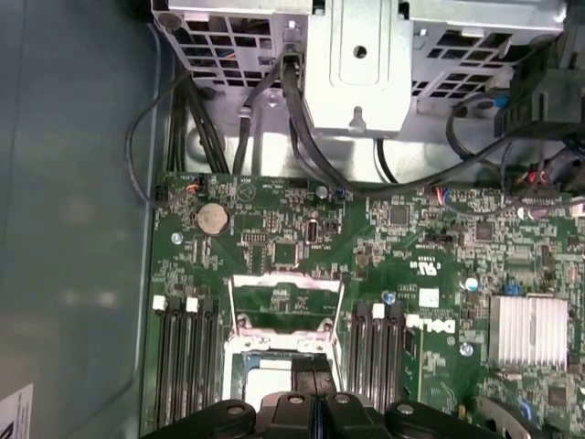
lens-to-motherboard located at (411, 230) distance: 24.1 centimetres
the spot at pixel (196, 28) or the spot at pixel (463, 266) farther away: The spot at pixel (463, 266)
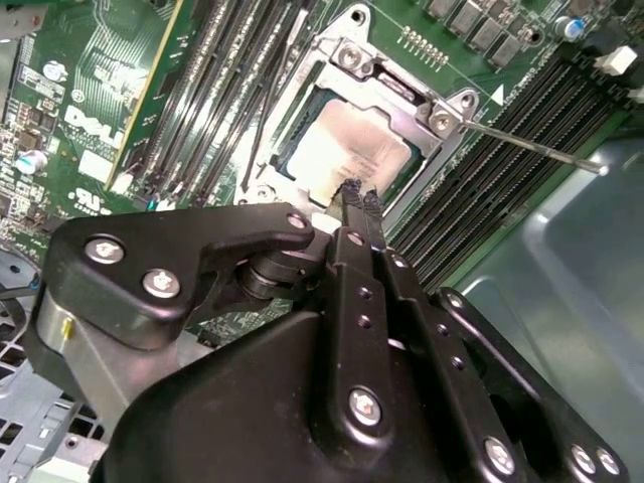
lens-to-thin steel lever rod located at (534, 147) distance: 12.5 centimetres
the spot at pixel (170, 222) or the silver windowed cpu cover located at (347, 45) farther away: The silver windowed cpu cover located at (347, 45)
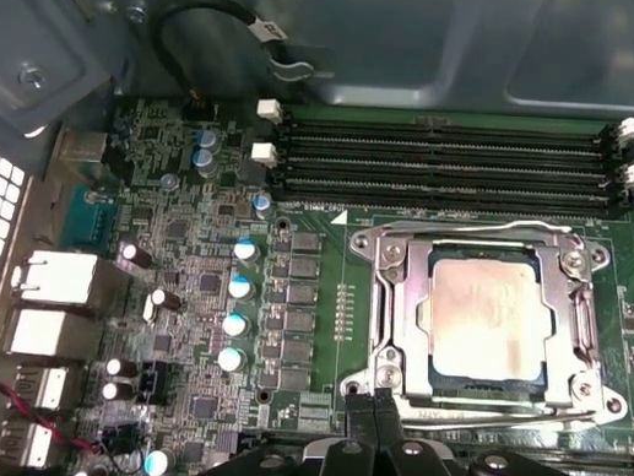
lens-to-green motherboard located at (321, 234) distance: 19.6 centimetres
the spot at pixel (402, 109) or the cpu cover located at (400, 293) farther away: The spot at pixel (402, 109)
